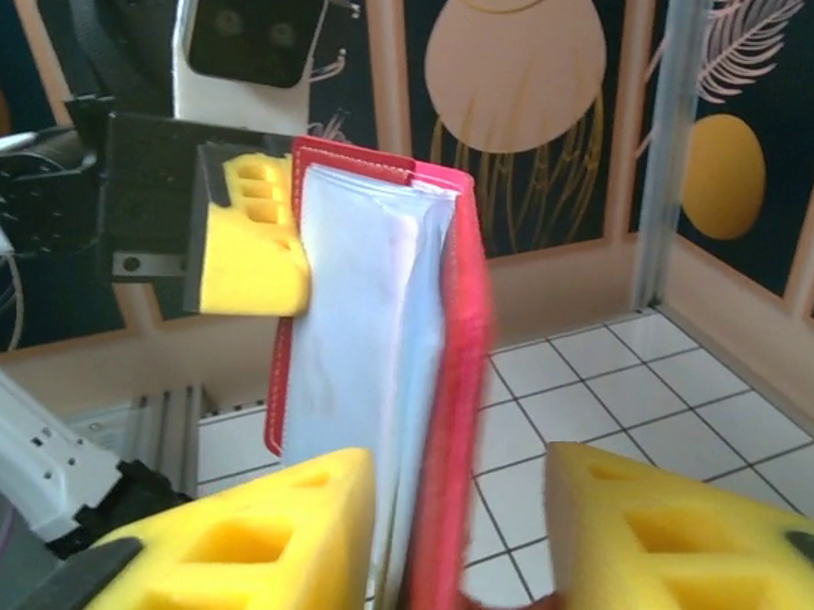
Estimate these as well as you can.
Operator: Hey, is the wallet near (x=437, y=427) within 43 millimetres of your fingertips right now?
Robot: Yes
